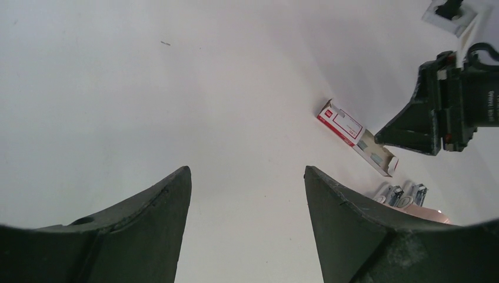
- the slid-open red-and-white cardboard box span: 144 millimetres.
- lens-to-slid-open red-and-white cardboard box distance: 365 millimetres.
